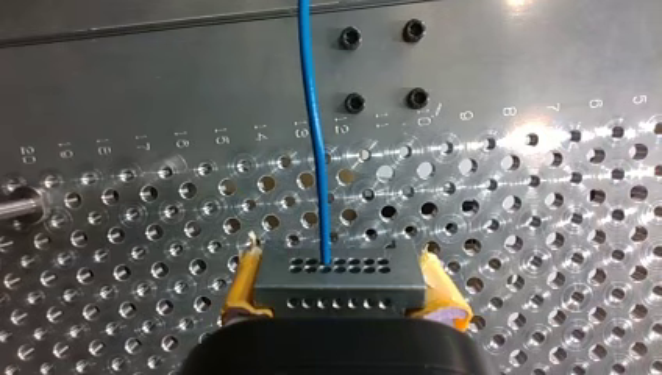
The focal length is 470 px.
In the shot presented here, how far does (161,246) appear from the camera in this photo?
0.796 ft

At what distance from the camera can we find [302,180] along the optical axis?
235 millimetres

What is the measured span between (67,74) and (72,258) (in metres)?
0.093

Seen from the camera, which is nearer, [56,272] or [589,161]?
[589,161]

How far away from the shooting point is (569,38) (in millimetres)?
219

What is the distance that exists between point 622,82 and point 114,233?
0.853ft

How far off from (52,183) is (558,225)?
255 millimetres

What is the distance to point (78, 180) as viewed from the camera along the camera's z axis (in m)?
0.240

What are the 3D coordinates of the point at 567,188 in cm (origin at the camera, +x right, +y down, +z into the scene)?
(11.4, -0.6, 22.9)

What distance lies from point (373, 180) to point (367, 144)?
18 mm

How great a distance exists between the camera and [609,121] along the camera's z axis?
0.224 m

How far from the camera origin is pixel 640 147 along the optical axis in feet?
0.738

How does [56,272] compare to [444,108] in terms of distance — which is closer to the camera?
[444,108]

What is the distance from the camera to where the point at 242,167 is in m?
0.236

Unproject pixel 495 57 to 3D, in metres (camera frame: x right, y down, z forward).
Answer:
(0.077, -0.068, 0.222)

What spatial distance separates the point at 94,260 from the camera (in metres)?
0.245

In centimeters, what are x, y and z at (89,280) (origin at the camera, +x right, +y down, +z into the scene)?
(-12.8, 4.2, 24.9)

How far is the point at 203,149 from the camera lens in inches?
9.24

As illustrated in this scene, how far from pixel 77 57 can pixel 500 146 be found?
0.691 feet

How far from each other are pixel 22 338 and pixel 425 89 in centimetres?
24.8
